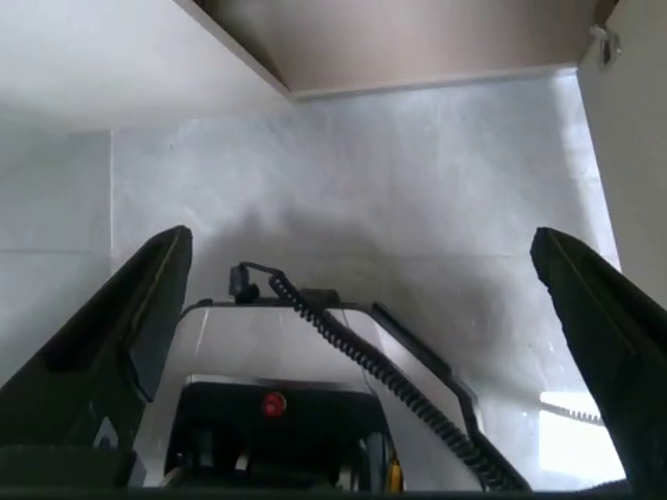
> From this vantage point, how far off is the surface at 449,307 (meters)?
0.717
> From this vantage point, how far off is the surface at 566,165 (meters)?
0.663
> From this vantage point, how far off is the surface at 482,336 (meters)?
0.704
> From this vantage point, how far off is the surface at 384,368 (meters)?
0.503
